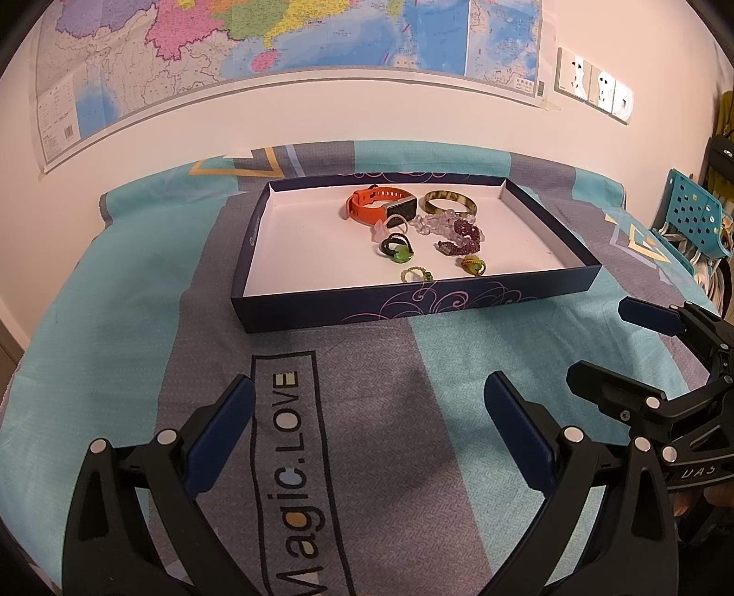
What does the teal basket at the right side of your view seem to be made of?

It seems to be made of plastic.

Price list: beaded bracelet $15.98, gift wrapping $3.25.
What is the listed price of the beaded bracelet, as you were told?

The beaded bracelet is listed at $15.98.

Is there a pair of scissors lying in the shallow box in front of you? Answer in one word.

No

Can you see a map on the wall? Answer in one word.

Yes

Length of the straight line joining the shallow dark-blue box @ (319, 307) and point (518, 110)?

They're about 0.443 meters apart.

